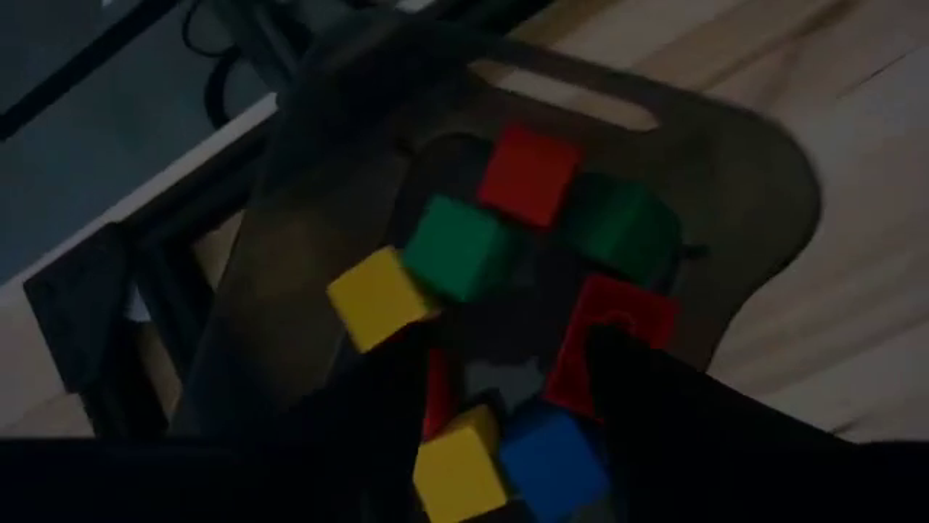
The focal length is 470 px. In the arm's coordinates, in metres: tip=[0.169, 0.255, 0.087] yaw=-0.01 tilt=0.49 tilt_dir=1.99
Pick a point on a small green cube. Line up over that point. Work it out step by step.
Small green cube: at (459, 249)
Where the gripper would land: (537, 332)
Gap right in the picture ≈ -0.024 m
Gap up in the picture ≈ 0.030 m
Picture right, in the arm's axes = (cos(yaw), sin(yaw)) = (cos(-0.01), sin(-0.01)) = (1.000, -0.010)
Picture up, in the arm's axes = (-sin(yaw), cos(yaw)) = (0.010, 1.000)
Move = gap right × picture right + gap up × picture up = -0.024 × (1.000, -0.010) + 0.030 × (0.010, 1.000) = (-0.024, 0.030) m
Target = tip + move = (0.169, 0.255) + (-0.024, 0.030) = (0.145, 0.285) m
Length of the move = √((-0.024)² + 0.030²) = 0.038 m
Lined up to begin with (within 0.02 m)? 0.038 ≥ 0.02, so no
